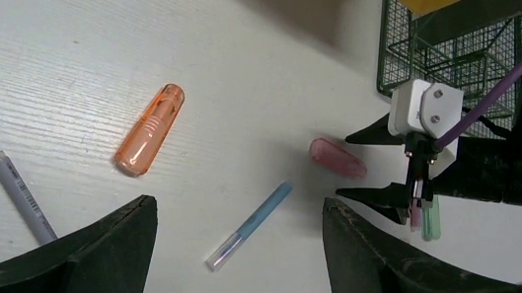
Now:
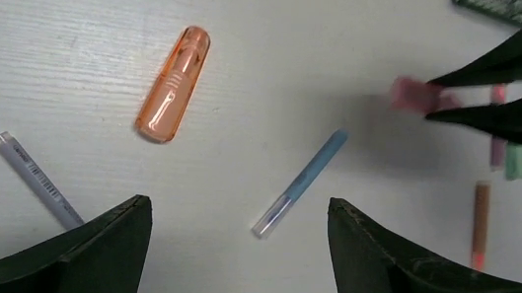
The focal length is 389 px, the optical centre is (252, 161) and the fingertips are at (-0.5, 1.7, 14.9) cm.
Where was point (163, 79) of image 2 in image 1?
[143, 122]
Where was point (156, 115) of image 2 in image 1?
[135, 151]
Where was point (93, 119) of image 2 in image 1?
[78, 150]
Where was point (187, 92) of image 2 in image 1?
[162, 136]
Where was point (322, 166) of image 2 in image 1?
[270, 210]
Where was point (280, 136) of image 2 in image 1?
[236, 182]
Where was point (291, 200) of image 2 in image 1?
[242, 238]
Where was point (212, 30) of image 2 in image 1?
[186, 88]
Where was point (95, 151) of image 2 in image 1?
[76, 177]
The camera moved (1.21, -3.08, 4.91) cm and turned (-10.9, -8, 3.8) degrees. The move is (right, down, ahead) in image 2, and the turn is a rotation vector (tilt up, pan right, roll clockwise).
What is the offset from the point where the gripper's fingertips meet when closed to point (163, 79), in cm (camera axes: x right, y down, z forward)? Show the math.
In image 1: (143, 122)
Lens distortion: small
Without the rotation = (143, 122) rotated by (10.9, 8, -3.8) degrees = (192, 53)
Parallax in x = 192 - 163 = 29 px
Pixels from centre = 192 - 252 = -60 px
Depth = (focal length * move right - pixels from centre * move ahead) / parallax = (389 * 1.21 - (-60) * 4.91) / 29 = (470.69 - (-294.6)) / 29 = 765.29 / 29 = 26.4 cm
Right of the camera = (x - centre x) * depth / focal length = (163 - 252) * 26.4 / 389 = -6.0 cm
Down from the camera = (y - centre y) * depth / focal length = (79 - 161) * 26.4 / 389 = -5.6 cm
Offset = (right, down, depth) - fingertips = (-6.0, -5.6, 26.4) - (-0.5, 1.7, 14.9) = (-5.5, -7.3, 11.5) cm
Between the fingers? no
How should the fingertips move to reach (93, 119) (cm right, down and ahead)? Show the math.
In image 1: (78, 150)
Lens distortion: small
Without the rotation = (78, 150) rotated by (10.9, 8, -3.8) degrees = (134, 87)
Parallax in x = 134 - 93 = 41 px
Pixels from centre = 134 - 252 = -118 px
Depth = (focal length * move right - pixels from centre * move ahead) / parallax = (389 * 1.21 - (-118) * 4.91) / 41 = (470.69 - (-579.38)) / 41 = 1050.07 / 41 = 25.6 cm
Right of the camera = (x - centre x) * depth / focal length = (93 - 252) * 25.6 / 389 = -10.5 cm
Down from the camera = (y - centre y) * depth / focal length = (119 - 161) * 25.6 / 389 = -2.8 cm
Offset = (right, down, depth) - fingertips = (-10.5, -2.8, 25.6) - (-0.5, 1.7, 14.9) = (-10.0, -4.5, 10.7) cm
Between the fingers? no
